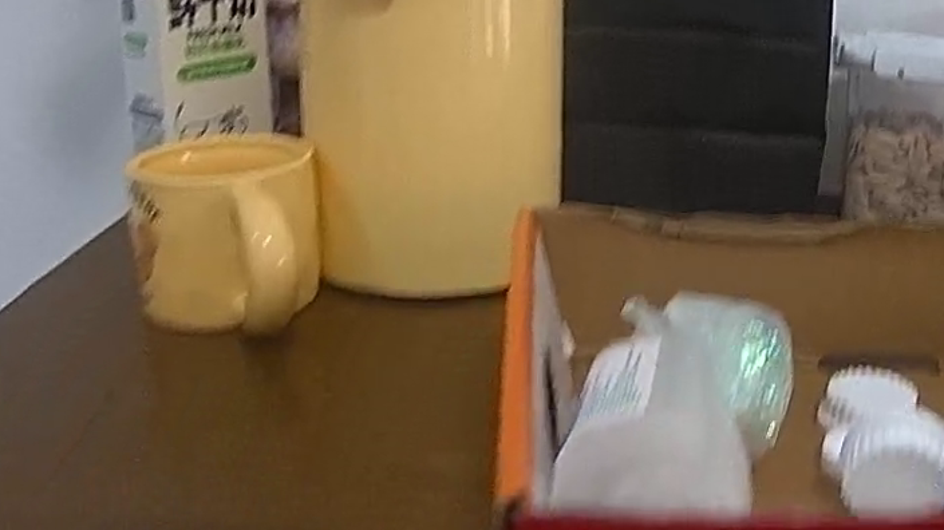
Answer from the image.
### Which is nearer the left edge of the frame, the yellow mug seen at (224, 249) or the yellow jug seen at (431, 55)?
the yellow mug

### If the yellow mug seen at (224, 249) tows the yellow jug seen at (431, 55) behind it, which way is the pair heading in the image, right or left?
left

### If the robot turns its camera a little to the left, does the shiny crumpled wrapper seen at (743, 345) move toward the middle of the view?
no

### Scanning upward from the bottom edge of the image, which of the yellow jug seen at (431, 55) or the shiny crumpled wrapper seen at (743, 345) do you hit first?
the shiny crumpled wrapper

